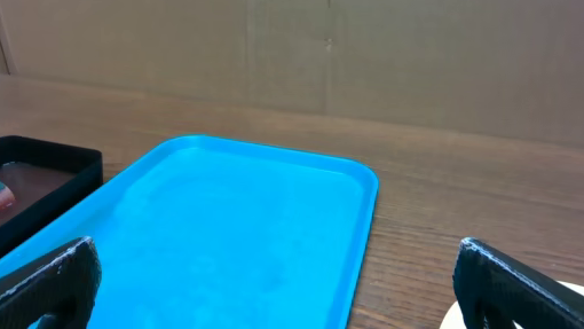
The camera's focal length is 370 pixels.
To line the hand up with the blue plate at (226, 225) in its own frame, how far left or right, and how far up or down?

left by 52 mm and down by 184 mm

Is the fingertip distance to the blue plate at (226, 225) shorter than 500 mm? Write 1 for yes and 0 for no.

1

